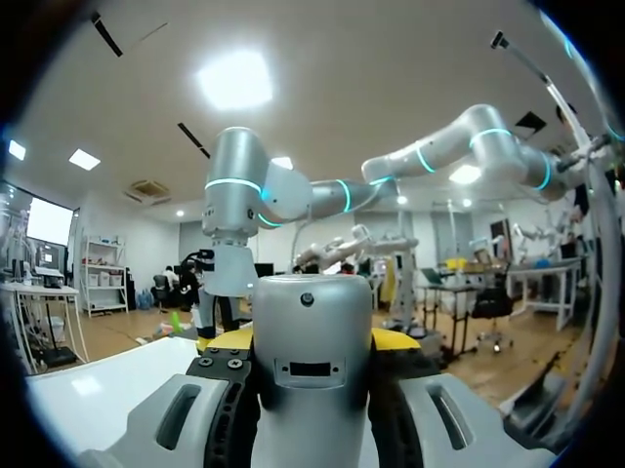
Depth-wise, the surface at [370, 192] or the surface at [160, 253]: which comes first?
Going with the surface at [370, 192].
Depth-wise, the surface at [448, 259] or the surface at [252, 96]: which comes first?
Going with the surface at [252, 96].
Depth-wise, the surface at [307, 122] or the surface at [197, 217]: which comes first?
Going with the surface at [307, 122].
